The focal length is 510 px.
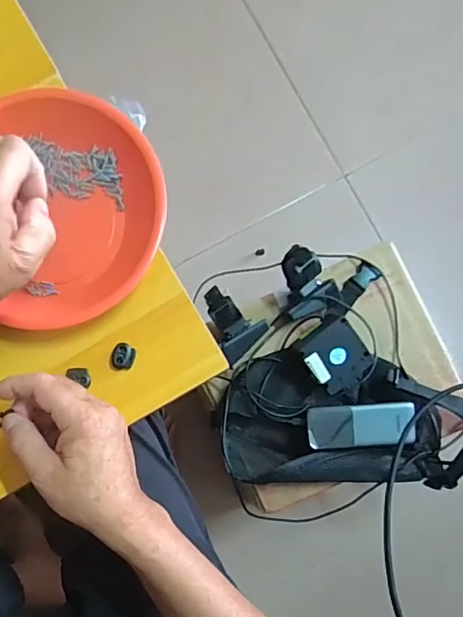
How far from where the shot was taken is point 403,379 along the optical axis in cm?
68.5

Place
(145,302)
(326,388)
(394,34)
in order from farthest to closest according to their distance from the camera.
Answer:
(394,34) > (326,388) > (145,302)

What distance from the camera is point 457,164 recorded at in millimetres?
1553

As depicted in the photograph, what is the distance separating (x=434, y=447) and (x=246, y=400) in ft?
0.855

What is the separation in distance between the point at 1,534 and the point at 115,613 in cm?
50.9

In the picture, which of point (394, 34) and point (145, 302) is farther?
point (394, 34)

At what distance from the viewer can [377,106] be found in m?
1.732

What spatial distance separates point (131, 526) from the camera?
32.7cm

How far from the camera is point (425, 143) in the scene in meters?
1.626

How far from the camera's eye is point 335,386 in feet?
2.208

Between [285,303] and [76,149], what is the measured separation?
363 millimetres

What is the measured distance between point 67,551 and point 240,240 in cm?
68.4

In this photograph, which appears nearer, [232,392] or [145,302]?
[145,302]

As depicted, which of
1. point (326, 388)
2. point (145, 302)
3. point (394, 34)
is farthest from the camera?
point (394, 34)

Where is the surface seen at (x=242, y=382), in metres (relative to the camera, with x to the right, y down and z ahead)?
(0.012, 0.108, 0.689)

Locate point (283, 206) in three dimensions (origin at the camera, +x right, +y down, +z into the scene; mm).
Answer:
(86, -164, 1019)

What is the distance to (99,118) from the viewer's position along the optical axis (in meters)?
0.463

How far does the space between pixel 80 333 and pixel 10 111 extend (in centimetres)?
19.0

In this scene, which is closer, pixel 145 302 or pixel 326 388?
pixel 145 302

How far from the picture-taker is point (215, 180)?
104.6 cm

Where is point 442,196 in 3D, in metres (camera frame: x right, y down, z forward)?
(0.561, -0.266, 1.587)

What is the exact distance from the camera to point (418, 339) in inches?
28.73

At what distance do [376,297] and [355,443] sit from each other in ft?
0.703
